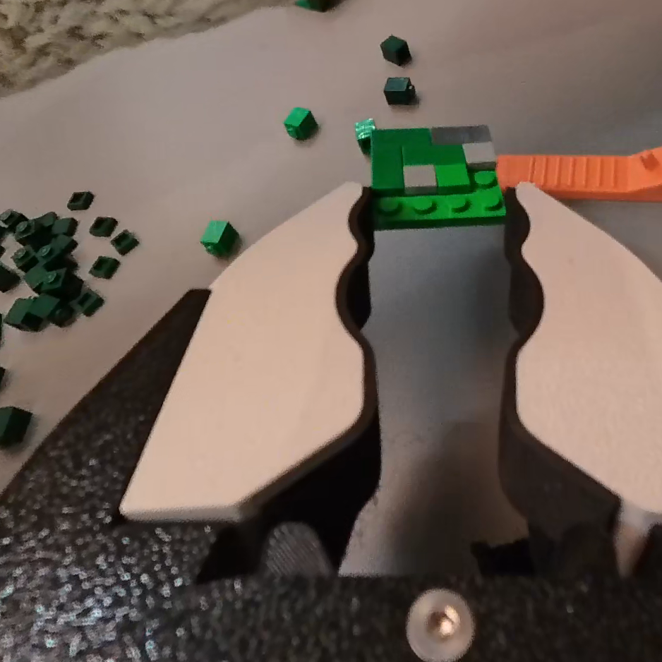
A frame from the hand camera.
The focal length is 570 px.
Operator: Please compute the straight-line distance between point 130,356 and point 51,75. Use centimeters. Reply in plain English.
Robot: The segment joining point 130,356 and point 51,75 has a length of 7.5cm.
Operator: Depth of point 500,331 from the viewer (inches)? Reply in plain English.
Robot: From the lens, point 500,331 is about 6.6in away.
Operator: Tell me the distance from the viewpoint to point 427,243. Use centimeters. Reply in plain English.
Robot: The depth of point 427,243 is 18.9cm.
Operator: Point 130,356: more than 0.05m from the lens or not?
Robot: Yep.
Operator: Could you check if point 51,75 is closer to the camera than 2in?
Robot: Nope.
